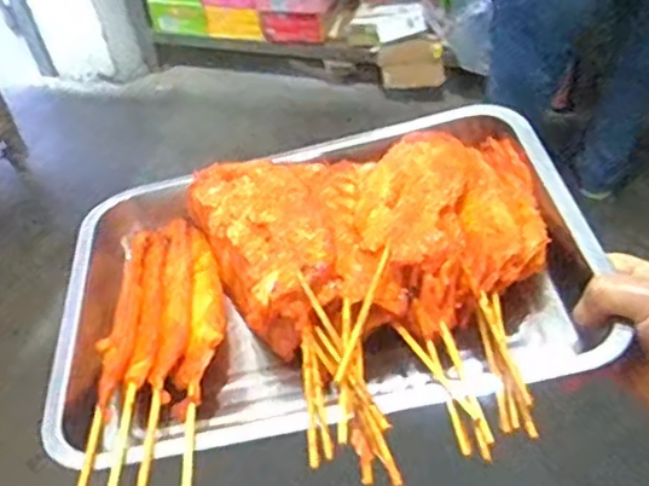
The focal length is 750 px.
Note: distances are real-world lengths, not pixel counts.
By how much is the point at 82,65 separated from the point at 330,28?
93.7 centimetres

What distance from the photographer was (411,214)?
1.594ft

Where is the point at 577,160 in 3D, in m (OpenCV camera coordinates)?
(0.726, -0.238, 2.137)

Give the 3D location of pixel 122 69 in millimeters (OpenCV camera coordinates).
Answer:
(-748, -643, 2776)

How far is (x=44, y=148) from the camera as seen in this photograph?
264.8 cm

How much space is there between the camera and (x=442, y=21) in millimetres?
2397

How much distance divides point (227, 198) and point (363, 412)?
0.216m

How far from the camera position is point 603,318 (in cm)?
42.5

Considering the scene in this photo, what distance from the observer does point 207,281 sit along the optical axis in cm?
52.9

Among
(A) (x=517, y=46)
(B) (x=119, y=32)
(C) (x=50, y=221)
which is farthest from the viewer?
(B) (x=119, y=32)

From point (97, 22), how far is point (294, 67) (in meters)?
0.713

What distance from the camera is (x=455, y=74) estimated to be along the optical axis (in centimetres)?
244.0

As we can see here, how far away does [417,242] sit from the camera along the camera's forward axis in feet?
1.515

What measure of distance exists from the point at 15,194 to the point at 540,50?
166.6cm

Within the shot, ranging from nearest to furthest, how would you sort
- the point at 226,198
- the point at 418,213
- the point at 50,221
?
the point at 418,213, the point at 226,198, the point at 50,221

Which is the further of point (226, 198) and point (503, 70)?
point (503, 70)

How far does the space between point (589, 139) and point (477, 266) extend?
1790 millimetres

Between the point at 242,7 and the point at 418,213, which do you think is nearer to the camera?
the point at 418,213

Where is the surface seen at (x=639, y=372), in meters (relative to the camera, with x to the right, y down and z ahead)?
(0.178, 0.073, 0.421)

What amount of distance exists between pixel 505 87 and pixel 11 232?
5.170 feet

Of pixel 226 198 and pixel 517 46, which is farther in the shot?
pixel 517 46

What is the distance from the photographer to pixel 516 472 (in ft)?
4.550

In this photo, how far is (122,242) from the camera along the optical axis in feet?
1.955
